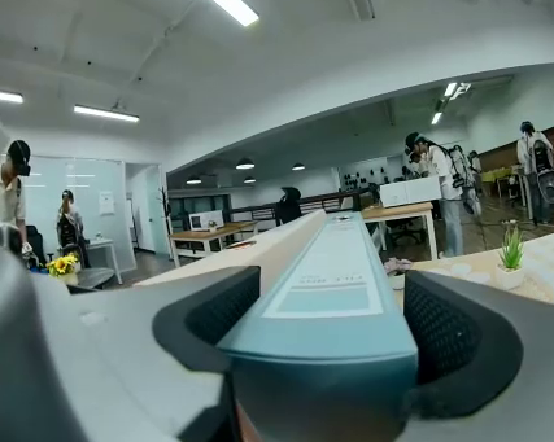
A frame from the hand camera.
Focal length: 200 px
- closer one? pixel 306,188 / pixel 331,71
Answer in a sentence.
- Comparing pixel 306,188 and pixel 331,71, the smaller distance from the camera belongs to pixel 331,71.
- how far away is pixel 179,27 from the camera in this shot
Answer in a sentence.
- In this image, the depth of pixel 179,27 is roughly 190 cm.
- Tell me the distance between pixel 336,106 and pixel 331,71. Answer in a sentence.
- The vector from pixel 336,106 to pixel 331,71 has a length of 53 cm.
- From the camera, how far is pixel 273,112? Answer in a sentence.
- Looking through the camera, pixel 273,112 is about 266 cm away.
